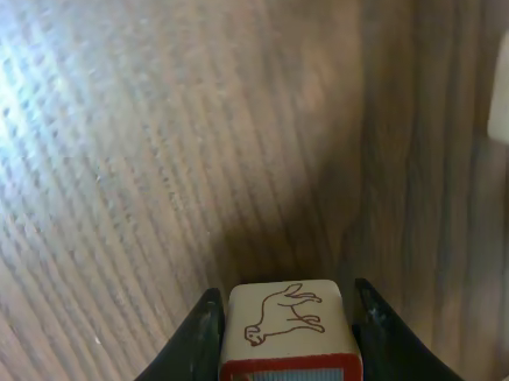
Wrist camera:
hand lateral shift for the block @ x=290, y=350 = Right: 0.3 centimetres.
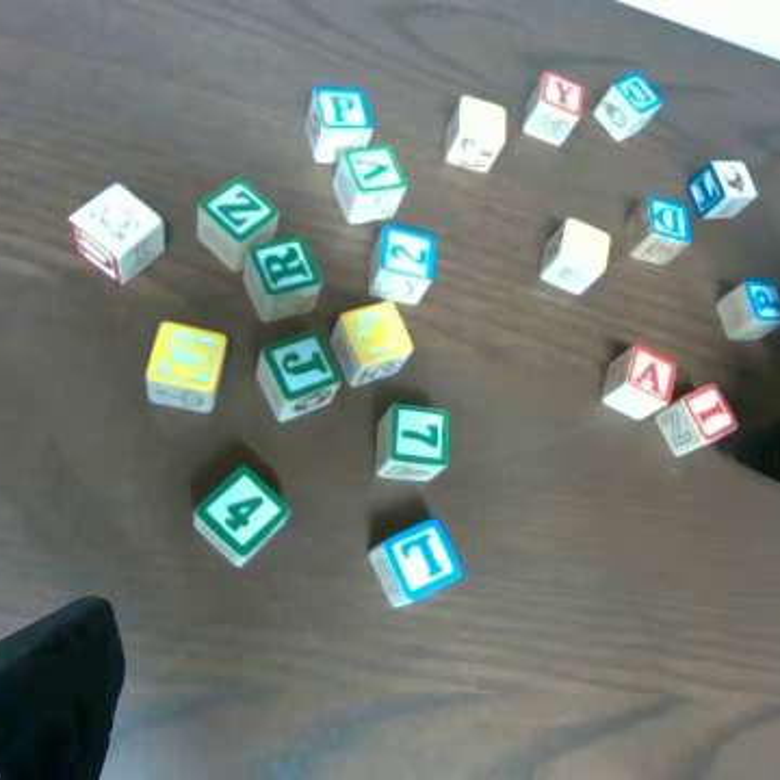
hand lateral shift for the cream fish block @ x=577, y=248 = Right: 7.3 centimetres.
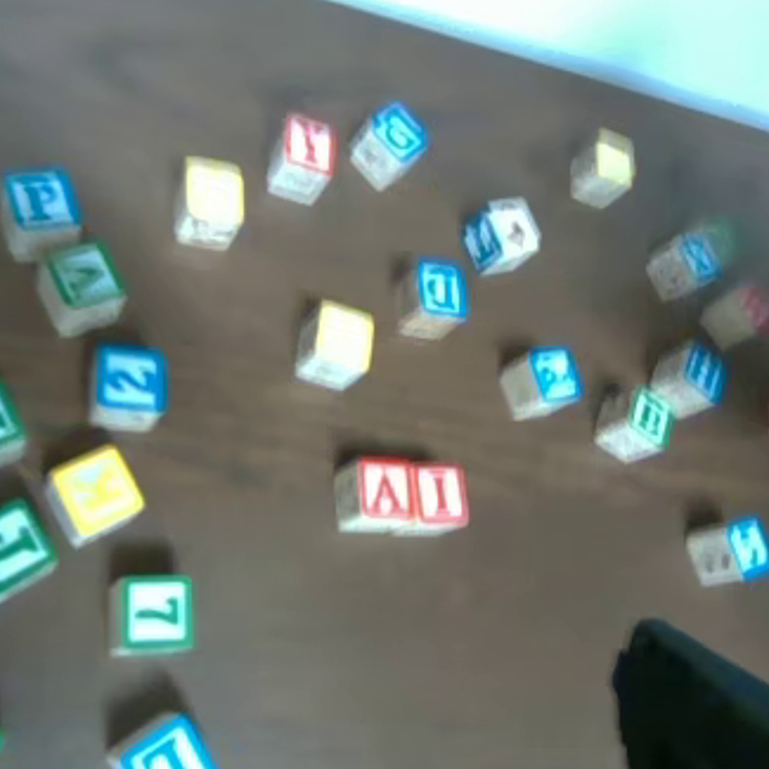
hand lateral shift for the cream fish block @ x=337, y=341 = Right: 2.3 centimetres.
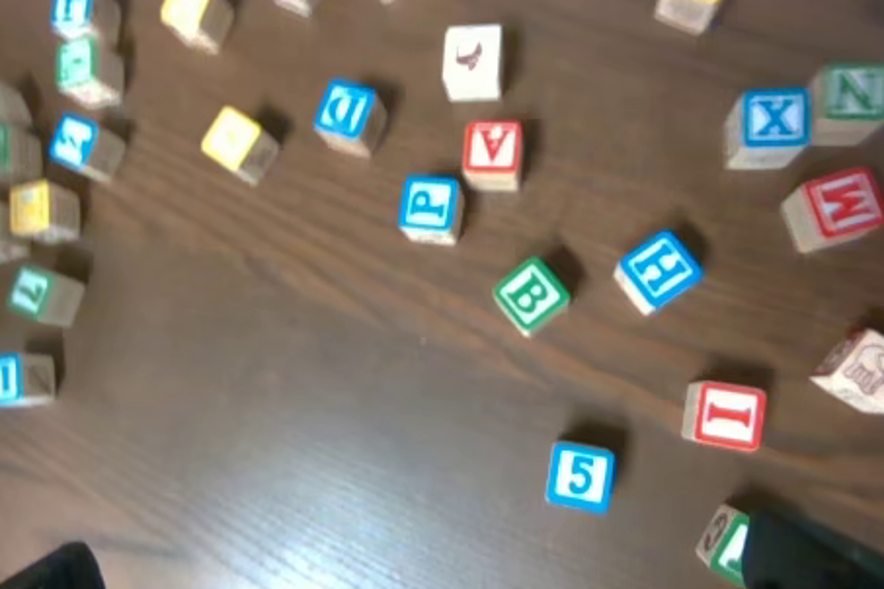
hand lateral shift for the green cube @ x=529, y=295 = Right: 6.7 centimetres.
